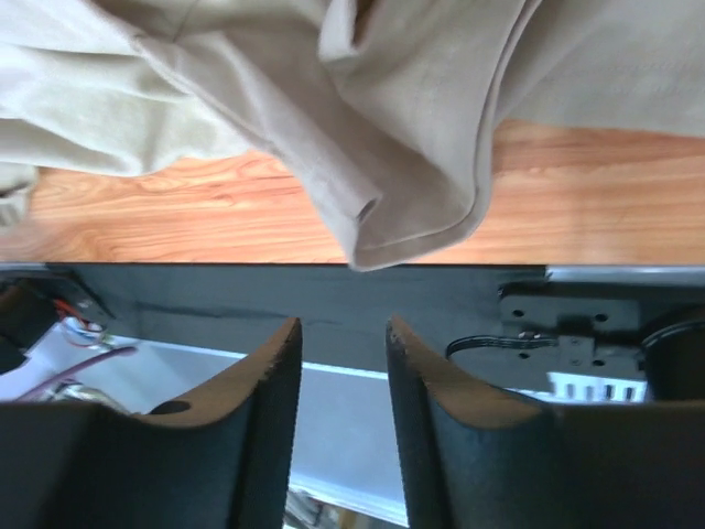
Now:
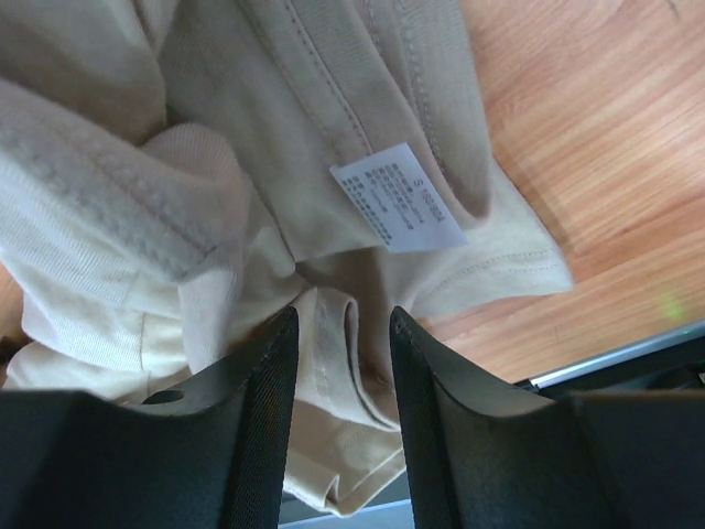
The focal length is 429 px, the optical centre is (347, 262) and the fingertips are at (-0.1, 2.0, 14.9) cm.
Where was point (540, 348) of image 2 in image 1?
[591, 229]
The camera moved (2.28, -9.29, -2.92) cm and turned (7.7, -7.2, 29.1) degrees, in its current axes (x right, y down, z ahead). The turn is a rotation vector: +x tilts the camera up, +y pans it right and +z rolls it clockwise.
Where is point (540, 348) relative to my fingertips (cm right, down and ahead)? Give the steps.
Same point in image 1: (591, 229)
Lens distortion: small
Without the rotation = (591, 229) rotated by (-7.7, 7.2, -29.1) degrees = (623, 149)
Parallax in y = 149 − 348 = -199 px
Pixels from centre = 149 − 262 = -113 px
Depth = (focal length × move down − pixels from centre × move ahead) ÷ parallax = (429 × (-9.29) − (-113) × (-2.92)) ÷ (-199) = (-3985.41 − 329.96) ÷ (-199) = -4315.37 ÷ (-199) = 21.7 cm
Right of the camera = (x − centre x) × depth ÷ focal length = (540 − 347) × 21.7 ÷ 429 = 9.8 cm
Down from the camera = (y − centre y) × depth ÷ focal length = (348 − 262) × 21.7 ÷ 429 = 4.4 cm
Offset = (right, down, depth) − fingertips = (9.8, 4.4, 21.7) − (-0.1, 2.0, 14.9) = (9.9, 2.4, 6.8) cm
Between the fingers? no
